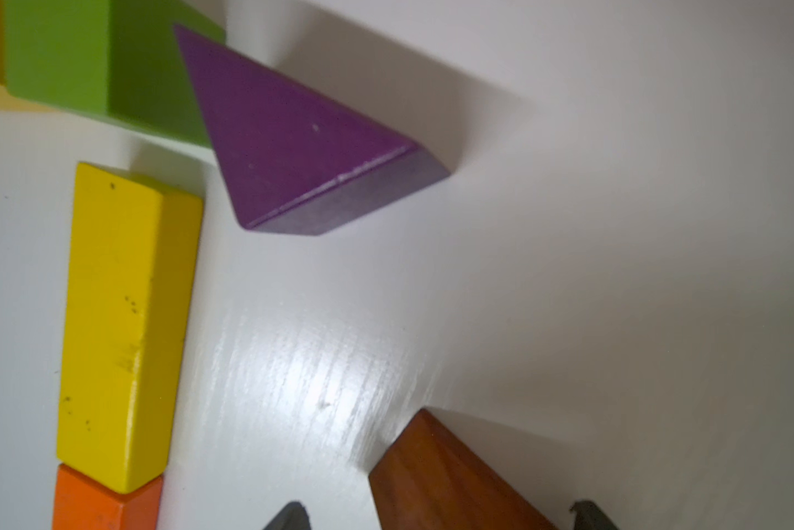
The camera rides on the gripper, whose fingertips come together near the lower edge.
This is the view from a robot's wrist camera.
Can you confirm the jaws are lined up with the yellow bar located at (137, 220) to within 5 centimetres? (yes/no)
No.

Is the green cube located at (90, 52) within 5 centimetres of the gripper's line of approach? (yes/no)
No.

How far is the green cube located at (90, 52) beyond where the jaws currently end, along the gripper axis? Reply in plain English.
That'd be 3.1 centimetres.

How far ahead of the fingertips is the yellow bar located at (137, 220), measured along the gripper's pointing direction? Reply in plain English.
3.7 centimetres or so.

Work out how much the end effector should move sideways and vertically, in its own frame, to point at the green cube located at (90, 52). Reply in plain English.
The gripper should go 7.5 centimetres to the left and 9.9 centimetres up.

